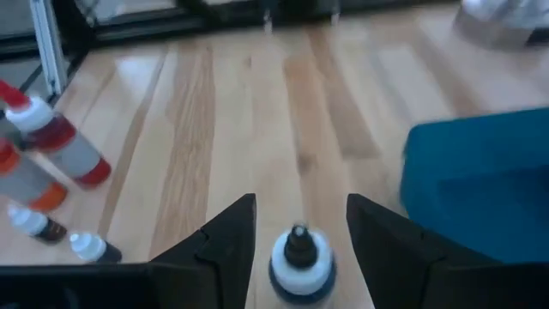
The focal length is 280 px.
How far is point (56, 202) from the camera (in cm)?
26.9
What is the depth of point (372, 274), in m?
0.085
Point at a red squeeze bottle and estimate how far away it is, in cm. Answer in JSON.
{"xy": [52, 134], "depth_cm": 23.1}
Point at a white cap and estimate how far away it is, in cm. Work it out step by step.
Pixel: (27, 220)
Endpoints: (22, 230), (29, 209)
Apparent size = sqrt((29 - 22)**2 + (230 - 209)**2) = 22 px
Physical size ~ 1.7 cm
Depth = focal length * physical size / apparent size = 280 * 1.7 / 22 = 21.6 cm
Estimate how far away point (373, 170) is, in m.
0.262
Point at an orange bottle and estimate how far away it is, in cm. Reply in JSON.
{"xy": [29, 185], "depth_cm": 24.5}
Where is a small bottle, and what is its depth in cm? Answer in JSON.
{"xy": [94, 250], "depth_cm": 20.5}
